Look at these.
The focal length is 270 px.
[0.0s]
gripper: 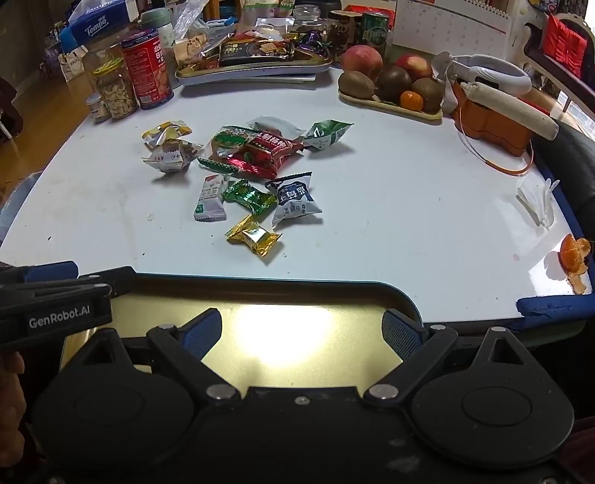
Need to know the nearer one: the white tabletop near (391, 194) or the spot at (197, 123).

the white tabletop near (391, 194)

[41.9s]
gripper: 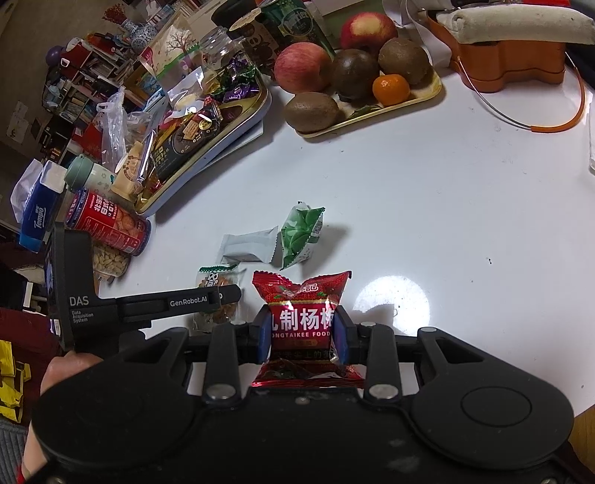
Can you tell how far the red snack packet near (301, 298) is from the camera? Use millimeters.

roughly 136 millimetres

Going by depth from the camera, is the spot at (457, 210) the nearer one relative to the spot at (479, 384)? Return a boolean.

false

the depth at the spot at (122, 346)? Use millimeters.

roughly 176 millimetres

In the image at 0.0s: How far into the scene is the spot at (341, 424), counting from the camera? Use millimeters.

roughly 47 millimetres

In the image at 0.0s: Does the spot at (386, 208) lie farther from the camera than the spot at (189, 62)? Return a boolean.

false

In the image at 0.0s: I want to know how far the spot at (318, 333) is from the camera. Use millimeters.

roughly 218 millimetres

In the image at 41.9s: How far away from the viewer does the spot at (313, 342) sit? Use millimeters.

roughly 126 millimetres

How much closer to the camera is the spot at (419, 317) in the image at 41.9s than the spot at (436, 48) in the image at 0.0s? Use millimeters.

221 millimetres

